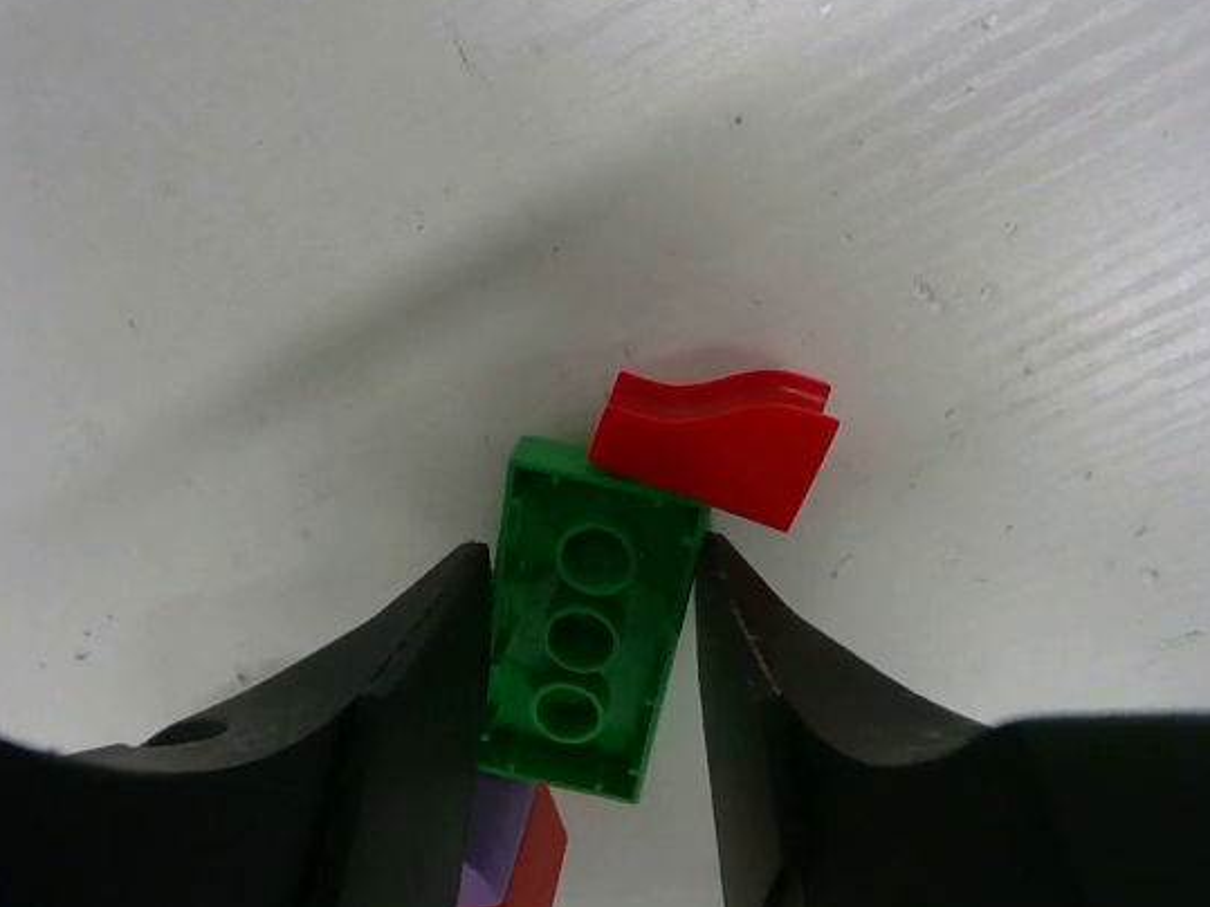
How wide does the hand have to open to take the red lego at column 739, row 445 (m)? Just the number. 0.020
